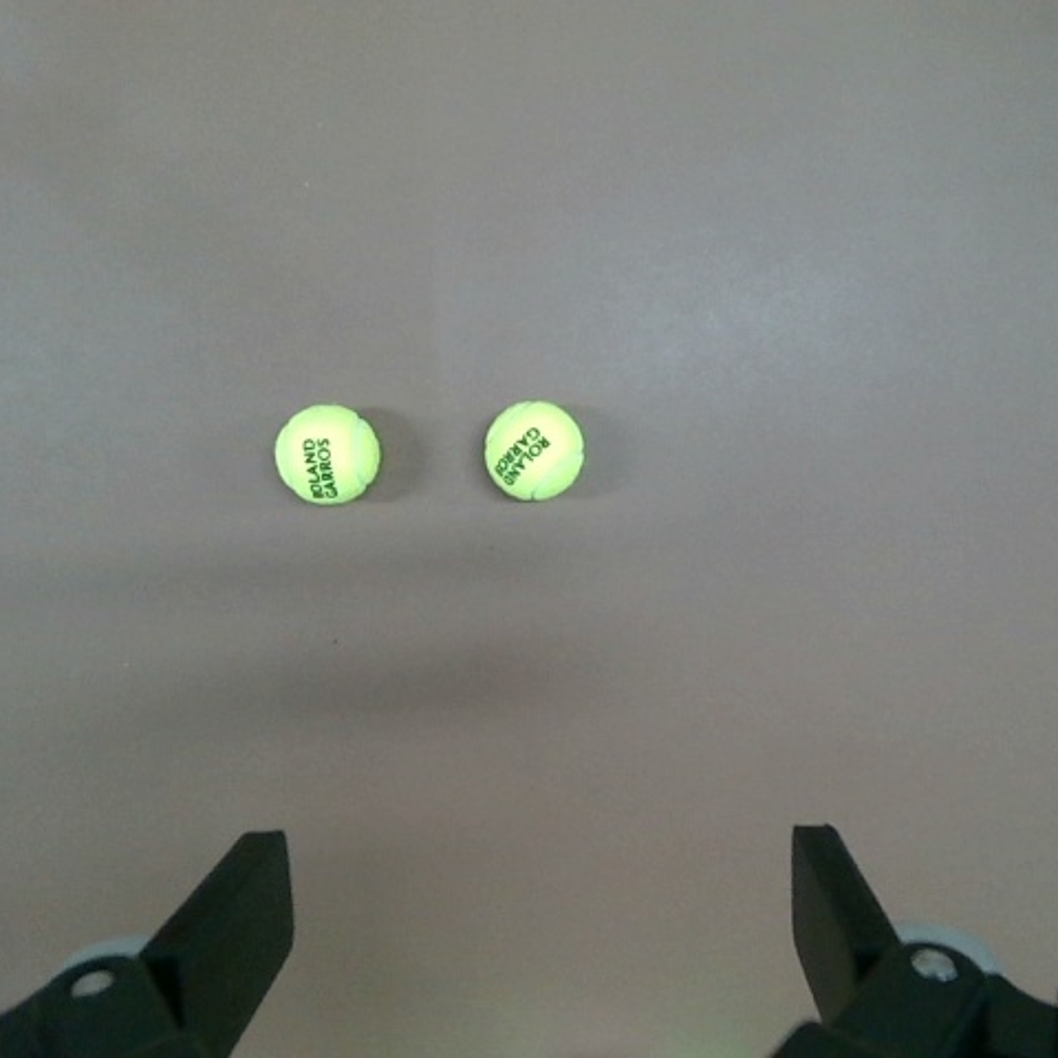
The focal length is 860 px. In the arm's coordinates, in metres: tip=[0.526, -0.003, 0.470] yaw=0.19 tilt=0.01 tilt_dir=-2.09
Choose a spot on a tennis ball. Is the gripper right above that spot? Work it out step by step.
Tennis ball: pixel (532, 439)
Where the gripper would land: (581, 533)
Error right in the picture ≈ -0.030 m
Error up in the picture ≈ 0.071 m
Picture right, in the arm's axes = (cos(yaw), sin(yaw)) = (cos(0.19), sin(0.19)) = (0.982, 0.189)
Picture up, in the arm's axes = (-sin(yaw), cos(yaw)) = (-0.189, 0.982)
Move = error right × picture right + error up × picture up = -0.030 × (0.982, 0.189) + 0.071 × (-0.189, 0.982) = (-0.043, 0.064) m
Goal = tip + move = (0.526, -0.003) + (-0.043, 0.064) = (0.483, 0.061) m
Distance to move = √((-0.043)² + 0.064²) = 0.077 m
Lined up (within 0.02 m)? 0.077 ≥ 0.02, so no
